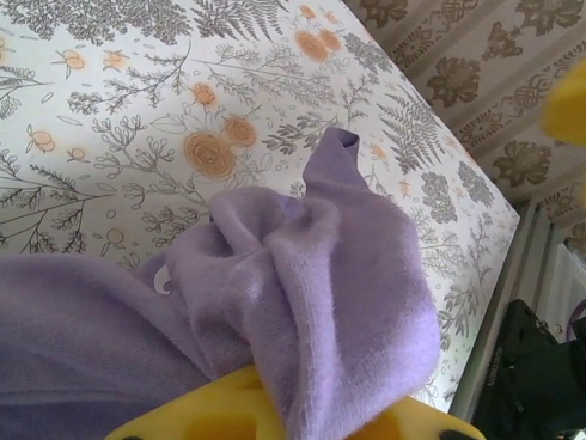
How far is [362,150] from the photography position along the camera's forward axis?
443 millimetres

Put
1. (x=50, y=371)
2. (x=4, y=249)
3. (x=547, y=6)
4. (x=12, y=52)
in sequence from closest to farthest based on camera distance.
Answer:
1. (x=50, y=371)
2. (x=4, y=249)
3. (x=12, y=52)
4. (x=547, y=6)

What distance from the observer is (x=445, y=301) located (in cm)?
40.7

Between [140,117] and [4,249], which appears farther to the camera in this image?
[140,117]

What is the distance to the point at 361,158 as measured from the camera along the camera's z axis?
0.43 meters

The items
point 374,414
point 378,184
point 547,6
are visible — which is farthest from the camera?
point 547,6

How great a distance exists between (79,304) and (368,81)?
428 millimetres

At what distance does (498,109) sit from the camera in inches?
23.40

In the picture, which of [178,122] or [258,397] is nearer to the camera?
[258,397]

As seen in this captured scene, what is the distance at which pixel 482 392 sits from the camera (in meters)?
0.37

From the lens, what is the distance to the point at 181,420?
2.72 inches

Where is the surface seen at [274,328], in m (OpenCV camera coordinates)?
(-0.003, 0.017, 0.075)

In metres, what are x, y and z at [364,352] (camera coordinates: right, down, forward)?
(0.010, 0.019, 0.067)

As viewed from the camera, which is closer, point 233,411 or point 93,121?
point 233,411

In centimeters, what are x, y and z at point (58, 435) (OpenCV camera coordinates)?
(-8.3, 7.6, 16.3)

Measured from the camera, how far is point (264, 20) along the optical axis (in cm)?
44.8

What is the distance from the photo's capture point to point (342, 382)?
6.5cm

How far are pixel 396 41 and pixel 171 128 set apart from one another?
41.8 cm

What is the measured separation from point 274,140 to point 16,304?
249mm

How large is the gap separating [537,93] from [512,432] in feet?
1.29

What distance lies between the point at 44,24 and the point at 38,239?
15.3 cm

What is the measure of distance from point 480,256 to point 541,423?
16.5 cm

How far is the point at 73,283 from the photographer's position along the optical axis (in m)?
0.16
